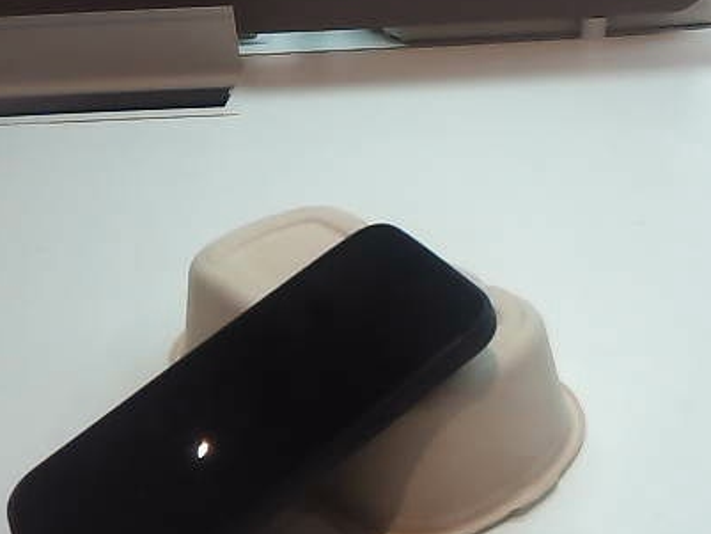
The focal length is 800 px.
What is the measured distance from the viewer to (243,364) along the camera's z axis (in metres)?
0.270

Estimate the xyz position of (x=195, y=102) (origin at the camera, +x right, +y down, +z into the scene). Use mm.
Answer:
(-129, -134, 682)

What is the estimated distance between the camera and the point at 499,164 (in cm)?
53.8

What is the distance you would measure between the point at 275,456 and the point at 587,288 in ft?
0.704

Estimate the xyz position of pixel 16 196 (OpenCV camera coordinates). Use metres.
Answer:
(-0.213, -0.044, 0.538)

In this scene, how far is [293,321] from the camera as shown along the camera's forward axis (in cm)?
27.6

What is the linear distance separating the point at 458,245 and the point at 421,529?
20.9cm

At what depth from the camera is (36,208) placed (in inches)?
20.50

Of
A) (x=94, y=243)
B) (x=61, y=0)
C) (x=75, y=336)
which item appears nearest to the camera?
(x=75, y=336)

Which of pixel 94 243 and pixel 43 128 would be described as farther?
pixel 43 128

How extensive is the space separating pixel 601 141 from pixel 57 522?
0.438 meters

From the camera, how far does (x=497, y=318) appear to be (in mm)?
288

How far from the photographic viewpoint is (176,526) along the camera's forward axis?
0.240 metres

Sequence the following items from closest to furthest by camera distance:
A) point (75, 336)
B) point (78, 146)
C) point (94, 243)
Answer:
point (75, 336) → point (94, 243) → point (78, 146)

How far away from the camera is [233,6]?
0.746 m

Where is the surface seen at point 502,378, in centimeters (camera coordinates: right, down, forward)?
(5.0, 3.8, 26.9)

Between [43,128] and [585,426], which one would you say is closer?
[585,426]

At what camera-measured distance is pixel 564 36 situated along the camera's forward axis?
0.785 metres

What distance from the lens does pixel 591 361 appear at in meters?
0.347

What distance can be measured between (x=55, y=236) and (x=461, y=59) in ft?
1.350

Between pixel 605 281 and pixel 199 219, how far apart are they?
24.1cm
